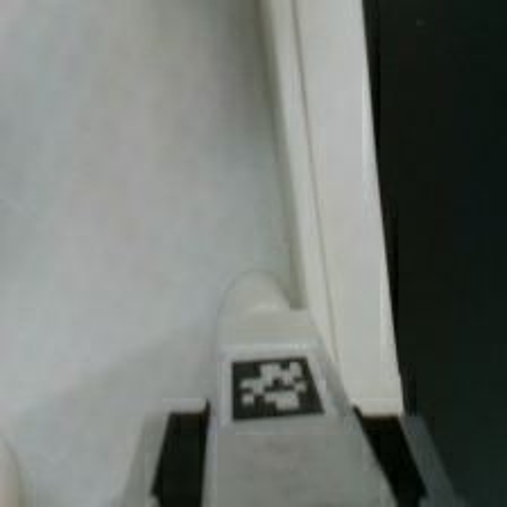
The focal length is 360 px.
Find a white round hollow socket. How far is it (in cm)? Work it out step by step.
Position in the image: (256, 293)
Edge pixels: (228, 295), (284, 290)
Size in pixels = sqrt((284 - 228)^2 + (295 - 290)^2) = 56 px
Real size ≈ 2.3 cm
Distance = focal length * real size / size in pixels = 360 * 2.3 / 56 = 14.8 cm
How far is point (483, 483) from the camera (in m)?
0.172
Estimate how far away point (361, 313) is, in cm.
12.4
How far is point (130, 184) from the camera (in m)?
0.135
